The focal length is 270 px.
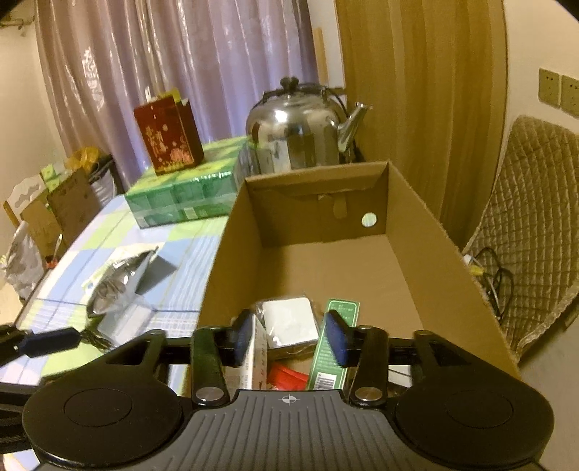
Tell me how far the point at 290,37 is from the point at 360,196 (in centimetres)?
120.0

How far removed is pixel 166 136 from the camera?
0.491 metres

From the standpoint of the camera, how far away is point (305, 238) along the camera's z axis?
43.8 centimetres

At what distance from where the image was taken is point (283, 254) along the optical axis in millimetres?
431

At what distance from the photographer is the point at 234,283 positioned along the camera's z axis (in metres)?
0.287

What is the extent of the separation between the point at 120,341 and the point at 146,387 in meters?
0.374

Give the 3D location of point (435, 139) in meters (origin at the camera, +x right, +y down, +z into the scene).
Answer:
(0.407, -0.309, 0.621)

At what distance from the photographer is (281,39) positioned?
1066mm

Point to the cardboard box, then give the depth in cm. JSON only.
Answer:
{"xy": [415, 232], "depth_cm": 29.7}

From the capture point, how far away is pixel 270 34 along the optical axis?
1.053 meters

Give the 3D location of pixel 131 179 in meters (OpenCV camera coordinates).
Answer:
(-1.015, -0.478, 1.526)

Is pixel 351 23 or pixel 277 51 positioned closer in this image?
pixel 351 23

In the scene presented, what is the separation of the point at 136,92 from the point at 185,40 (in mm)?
409

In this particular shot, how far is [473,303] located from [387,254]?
0.753 feet

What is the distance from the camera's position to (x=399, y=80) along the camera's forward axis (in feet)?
1.741

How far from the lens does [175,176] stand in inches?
20.92

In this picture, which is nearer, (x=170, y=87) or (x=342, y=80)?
(x=342, y=80)

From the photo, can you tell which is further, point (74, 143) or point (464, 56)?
point (74, 143)
